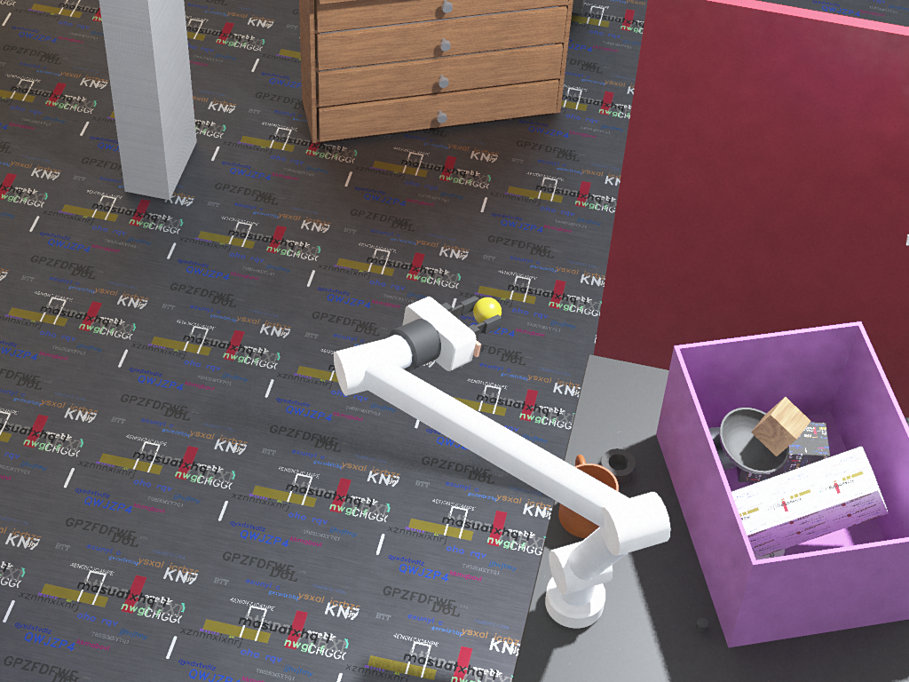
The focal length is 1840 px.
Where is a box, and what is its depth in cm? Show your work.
Pixel: (810, 502)
Edges: (744, 525), (875, 479)
Size in the image = sqrt((875 - 744)^2 + (525 - 479)^2) = 139 px
True size: about 19.5 cm
Distance from the camera = focal length * true size / size in the image = 1840 * 19.5 / 139 = 258.1 cm
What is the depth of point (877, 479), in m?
2.837
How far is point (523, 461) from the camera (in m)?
2.468
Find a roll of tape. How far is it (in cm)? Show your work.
Pixel: (622, 458)
Edges: (607, 451), (632, 476)
Size in the image = sqrt((632 - 607)^2 + (476 - 451)^2) = 35 px
True size: about 5.9 cm
Distance from the camera = focal length * true size / size in the image = 1840 * 5.9 / 35 = 310.2 cm
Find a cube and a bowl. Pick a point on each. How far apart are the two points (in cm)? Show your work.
Cube: pixel (780, 426), depth: about 270.5 cm
Bowl: pixel (747, 443), depth: about 277.7 cm
Offset in the image plane: about 4.7 cm
Depth offset = 277.7 - 270.5 = 7.2 cm
Straight-line distance = sqrt(offset in the image plane^2 + depth offset^2) = sqrt(4.7^2 + 7.2^2) = 8.6 cm
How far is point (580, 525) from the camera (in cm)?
280.1
